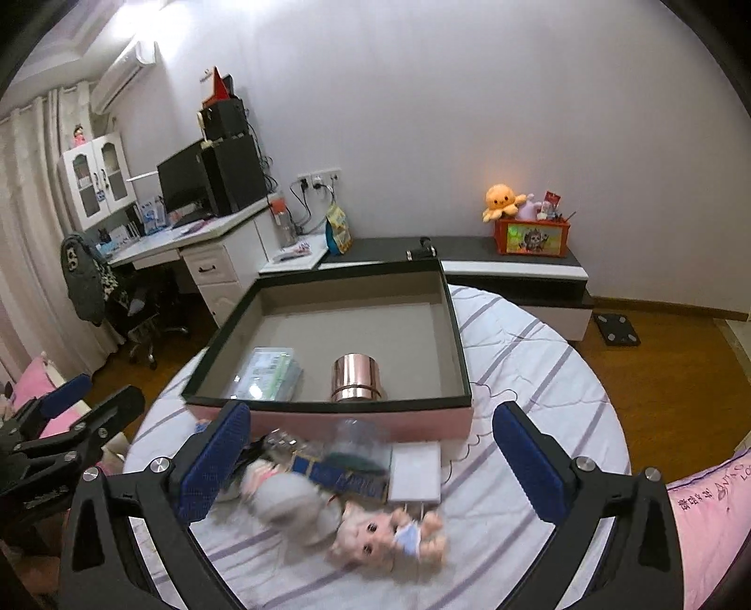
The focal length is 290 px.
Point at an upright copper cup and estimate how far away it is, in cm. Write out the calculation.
Pixel: (355, 378)
Edges: (332, 378), (379, 375)
Size in pixels = √((379 - 332)² + (378 - 375)²) = 47 px
True size ≈ 4.3 cm
Distance from the camera = focal length × true size / size in pixels = 290 × 4.3 / 47 = 26.5 cm
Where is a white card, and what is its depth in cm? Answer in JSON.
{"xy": [417, 472], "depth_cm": 19.8}
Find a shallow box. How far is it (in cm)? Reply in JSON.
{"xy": [329, 407], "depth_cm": 21.8}
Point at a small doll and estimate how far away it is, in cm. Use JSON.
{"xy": [390, 535], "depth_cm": 14.3}
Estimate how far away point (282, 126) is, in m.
1.190
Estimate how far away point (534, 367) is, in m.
0.273
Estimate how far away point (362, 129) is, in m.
1.139
